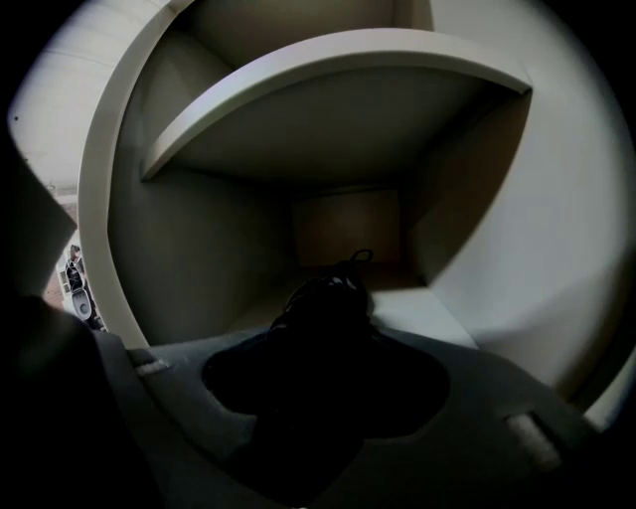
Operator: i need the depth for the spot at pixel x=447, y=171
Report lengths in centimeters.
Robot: 12.8
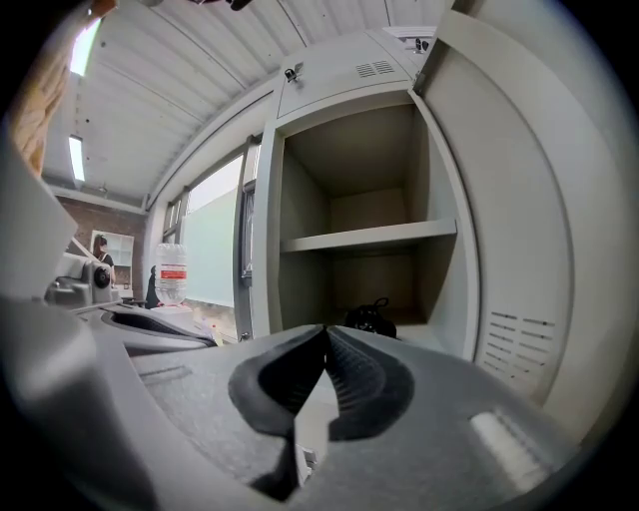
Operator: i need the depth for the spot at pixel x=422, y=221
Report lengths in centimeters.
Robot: 32.5
